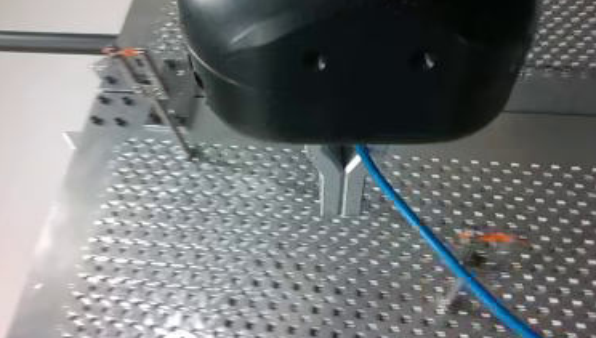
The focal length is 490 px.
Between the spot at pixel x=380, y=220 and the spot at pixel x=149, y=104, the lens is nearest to the spot at pixel x=380, y=220.
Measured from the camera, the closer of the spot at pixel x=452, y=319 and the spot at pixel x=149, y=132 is the spot at pixel x=452, y=319.
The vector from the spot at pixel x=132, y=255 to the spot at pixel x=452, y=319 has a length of 31.5 centimeters.
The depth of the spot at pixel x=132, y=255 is 49.3 centimeters.
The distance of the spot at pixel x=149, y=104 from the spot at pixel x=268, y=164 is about 17.1 centimeters.
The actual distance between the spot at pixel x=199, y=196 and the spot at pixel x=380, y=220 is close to 19.2 centimeters.
